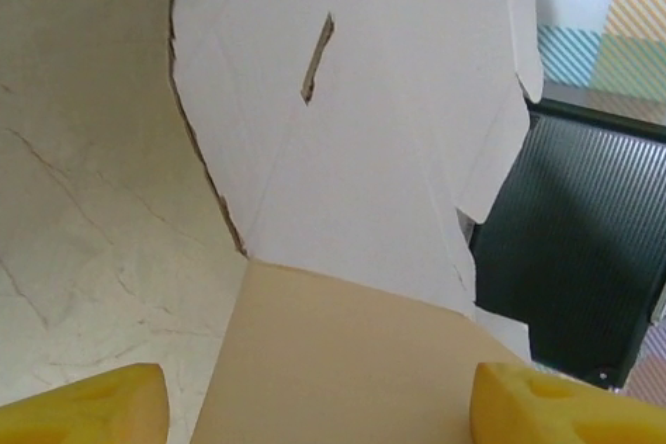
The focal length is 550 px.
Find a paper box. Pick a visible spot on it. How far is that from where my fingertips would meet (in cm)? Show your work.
Where the fingertips would meet: pixel (318, 393), depth ≈ 9.3 cm
Paper box: pixel (336, 413), depth ≈ 9.7 cm
Forward = object depth - fingertip depth = 9.7 - 9.3 = 0.4 cm
Right of the fingertips ≈ 0.3 cm
Down from the fingertips ≈ 0.5 cm
Distance = √(forward² + right² + down²) = √(0.4² + 0.3² + 0.5²) = 0.7 cm
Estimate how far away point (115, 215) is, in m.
0.15
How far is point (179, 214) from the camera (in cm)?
17.9
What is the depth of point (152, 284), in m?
0.18
